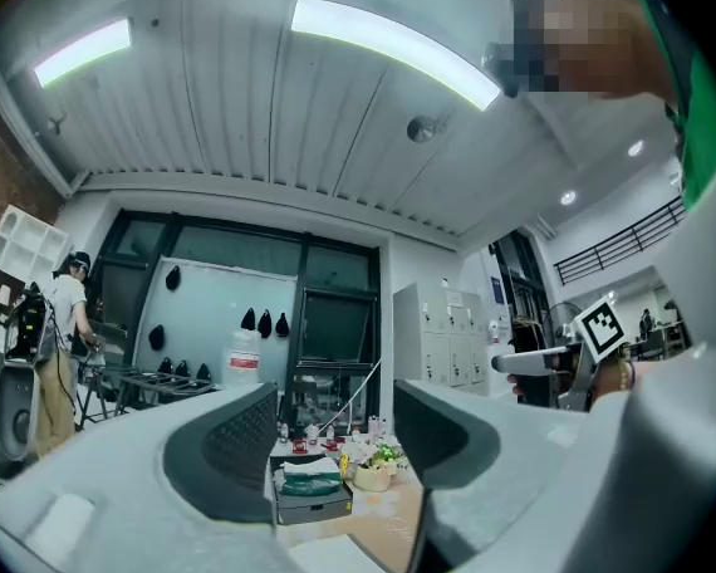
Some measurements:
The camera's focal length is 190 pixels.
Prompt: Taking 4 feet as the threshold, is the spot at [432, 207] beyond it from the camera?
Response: yes

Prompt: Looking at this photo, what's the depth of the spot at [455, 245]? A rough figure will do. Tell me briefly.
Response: In this image, the depth of the spot at [455, 245] is roughly 9 feet.

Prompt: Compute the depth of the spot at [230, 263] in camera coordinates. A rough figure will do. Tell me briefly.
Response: The distance between the lens and the spot at [230, 263] is 6 feet.

